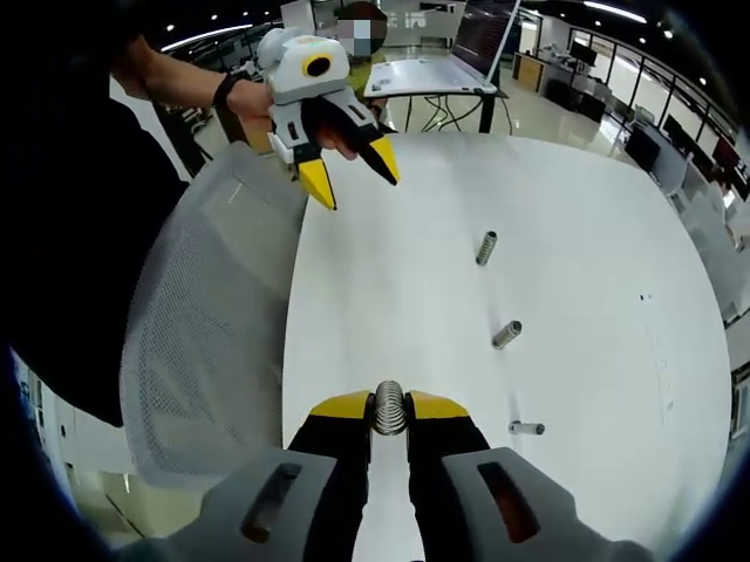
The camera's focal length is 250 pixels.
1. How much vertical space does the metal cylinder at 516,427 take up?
2.3 inches
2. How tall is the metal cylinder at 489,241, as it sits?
2.2 inches
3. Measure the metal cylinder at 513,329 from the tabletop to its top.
2.3 inches
